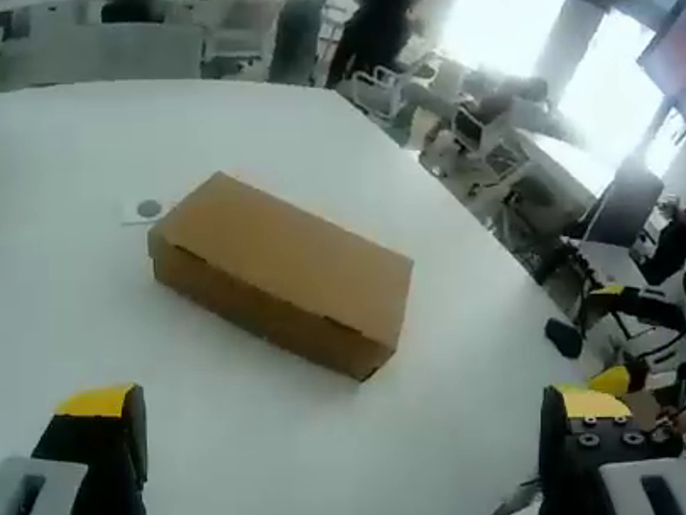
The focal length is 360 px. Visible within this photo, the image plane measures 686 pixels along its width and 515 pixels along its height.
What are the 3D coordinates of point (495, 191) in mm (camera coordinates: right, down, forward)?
(1122, -470, 2416)

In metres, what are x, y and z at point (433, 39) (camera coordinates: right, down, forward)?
(1.252, -2.942, 4.094)

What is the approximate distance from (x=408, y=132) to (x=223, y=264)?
3.115 m

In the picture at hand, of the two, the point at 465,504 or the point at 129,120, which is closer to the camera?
the point at 465,504

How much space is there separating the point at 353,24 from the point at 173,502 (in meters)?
3.378

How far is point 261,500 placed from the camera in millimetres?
284

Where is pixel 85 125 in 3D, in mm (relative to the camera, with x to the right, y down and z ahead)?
(-555, -275, 581)

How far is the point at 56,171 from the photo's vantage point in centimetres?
46.8

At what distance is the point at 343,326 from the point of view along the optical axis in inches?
14.34

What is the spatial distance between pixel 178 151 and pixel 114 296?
360mm

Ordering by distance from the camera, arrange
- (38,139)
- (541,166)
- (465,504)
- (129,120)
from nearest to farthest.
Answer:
(465,504) < (38,139) < (129,120) < (541,166)

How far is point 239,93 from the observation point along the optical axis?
91.1 cm

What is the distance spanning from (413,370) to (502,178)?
7.394ft

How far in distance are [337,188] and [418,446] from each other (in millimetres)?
507

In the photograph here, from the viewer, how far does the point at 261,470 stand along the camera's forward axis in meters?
0.308

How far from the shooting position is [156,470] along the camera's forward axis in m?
0.266

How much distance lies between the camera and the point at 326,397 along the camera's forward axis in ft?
1.290

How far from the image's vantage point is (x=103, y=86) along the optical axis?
720mm

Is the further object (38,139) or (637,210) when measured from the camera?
(637,210)

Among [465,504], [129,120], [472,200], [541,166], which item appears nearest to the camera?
[465,504]

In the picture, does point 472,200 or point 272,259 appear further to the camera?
point 472,200

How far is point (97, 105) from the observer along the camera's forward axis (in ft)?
2.125

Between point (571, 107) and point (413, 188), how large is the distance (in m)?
4.349
